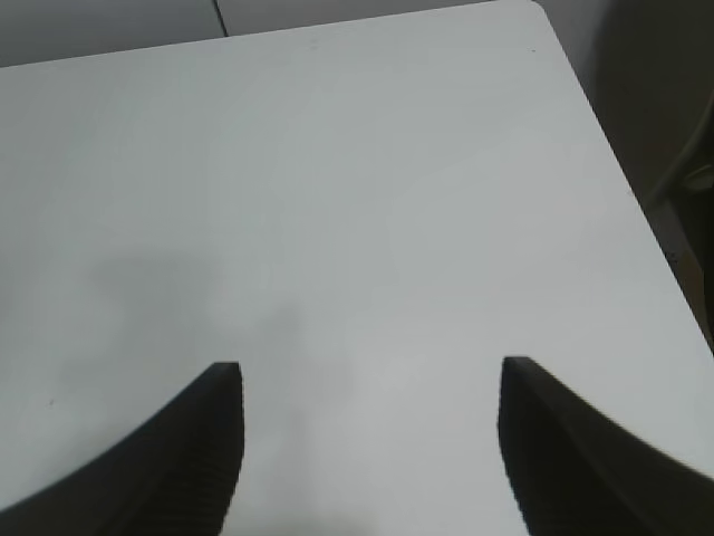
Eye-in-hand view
Less than 71 cm from the camera: is that where the point at (28, 216) is?
Options: Yes | No

Yes

Let me know whether the point at (626, 487) is farther from the camera than 14 cm.
Options: No | Yes

No

Guess how far the table at (336, 168) is from the lens.
Options: 51.6 cm | 30.8 cm

51.6 cm

Is the point at (690, 439) less than 90 cm away from where the picture was taken?
Options: Yes | No

Yes

Say how far the table at (336, 168) is from the point at (615, 344).
Options: 27.4 cm | 15.3 cm

27.4 cm

I'm checking: the point at (403, 331) further than 20 cm from the camera?
Options: No | Yes

Yes

In this image, which is closer: the point at (615, 344) or the point at (397, 19)?
Options: the point at (615, 344) | the point at (397, 19)

the point at (615, 344)

